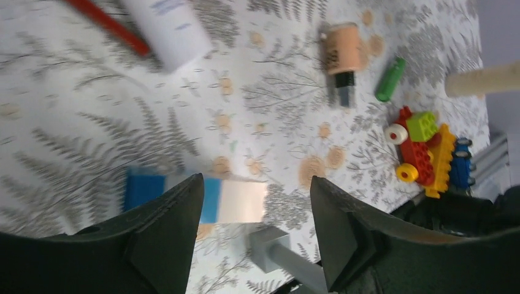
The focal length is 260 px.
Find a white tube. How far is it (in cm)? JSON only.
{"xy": [497, 79], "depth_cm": 40.4}
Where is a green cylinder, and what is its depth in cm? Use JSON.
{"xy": [392, 75], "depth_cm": 36.5}
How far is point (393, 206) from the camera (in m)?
0.40
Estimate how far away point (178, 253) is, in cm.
10.1
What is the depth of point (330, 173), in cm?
33.1
